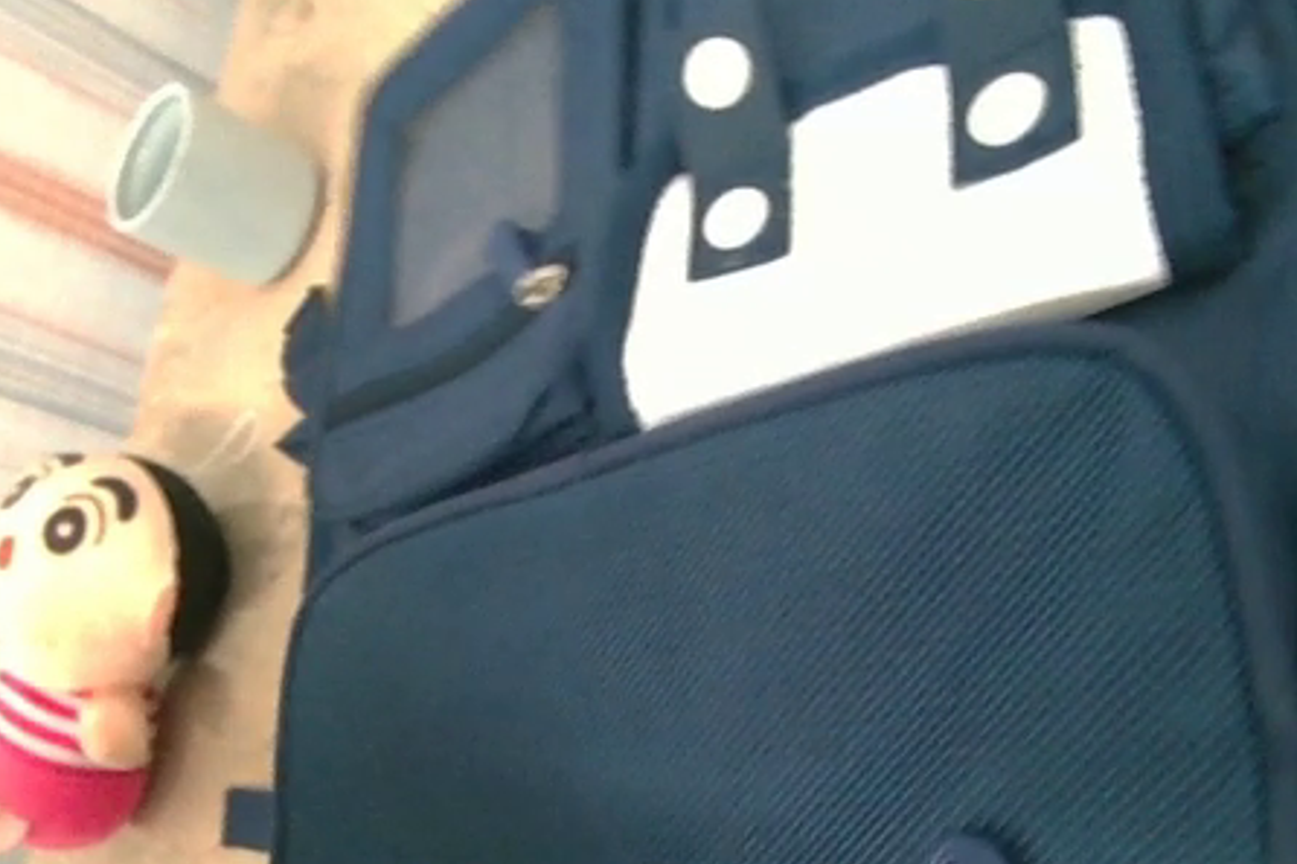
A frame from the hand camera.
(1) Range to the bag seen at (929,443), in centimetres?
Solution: ~18.4 cm
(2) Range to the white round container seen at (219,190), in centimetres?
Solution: ~52.6 cm
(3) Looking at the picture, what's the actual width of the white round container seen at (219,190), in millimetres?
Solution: ~71 mm
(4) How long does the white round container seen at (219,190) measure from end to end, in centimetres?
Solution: ~10.2 cm
